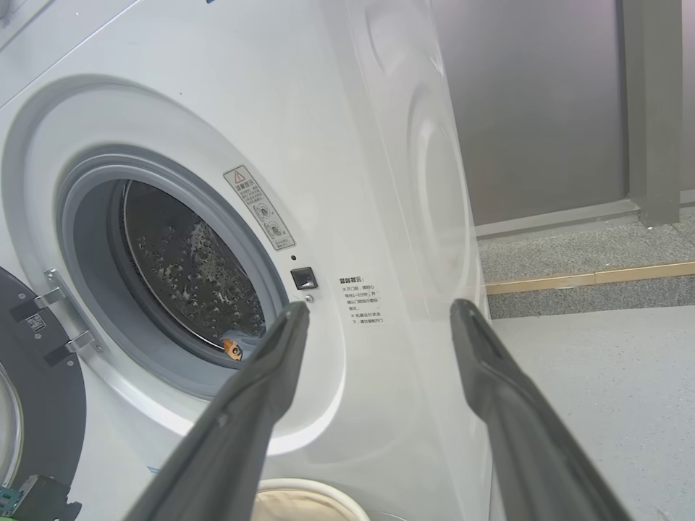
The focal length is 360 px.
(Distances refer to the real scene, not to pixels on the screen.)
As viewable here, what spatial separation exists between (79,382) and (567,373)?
880mm

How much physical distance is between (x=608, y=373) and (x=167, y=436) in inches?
32.52

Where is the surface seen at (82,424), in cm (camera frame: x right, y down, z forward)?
(-37.6, 23.4, 52.9)

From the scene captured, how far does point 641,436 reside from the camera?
550 millimetres

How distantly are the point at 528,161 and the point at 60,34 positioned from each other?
1.07 meters

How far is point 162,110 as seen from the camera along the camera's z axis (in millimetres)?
324

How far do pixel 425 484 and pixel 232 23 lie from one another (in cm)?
46.8

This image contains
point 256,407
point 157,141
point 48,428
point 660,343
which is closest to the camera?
point 256,407

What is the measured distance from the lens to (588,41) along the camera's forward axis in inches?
33.22

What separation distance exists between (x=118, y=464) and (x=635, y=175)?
1386 mm

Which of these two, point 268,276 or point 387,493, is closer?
point 268,276

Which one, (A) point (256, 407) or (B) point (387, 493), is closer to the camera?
(A) point (256, 407)

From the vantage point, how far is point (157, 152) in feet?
1.15

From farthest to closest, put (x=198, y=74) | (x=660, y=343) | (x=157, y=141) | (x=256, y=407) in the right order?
(x=660, y=343)
(x=157, y=141)
(x=198, y=74)
(x=256, y=407)

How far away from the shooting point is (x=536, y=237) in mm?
1040

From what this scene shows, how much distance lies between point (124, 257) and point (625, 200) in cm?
123.1

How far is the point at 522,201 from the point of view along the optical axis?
1.08 m

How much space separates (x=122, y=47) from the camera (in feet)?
0.98

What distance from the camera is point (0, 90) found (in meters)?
0.38

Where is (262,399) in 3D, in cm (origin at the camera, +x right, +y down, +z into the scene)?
(-1.8, 2.9, 7.7)

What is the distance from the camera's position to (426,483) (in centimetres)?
38.4

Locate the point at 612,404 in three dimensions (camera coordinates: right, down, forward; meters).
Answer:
(0.500, 0.273, 0.623)
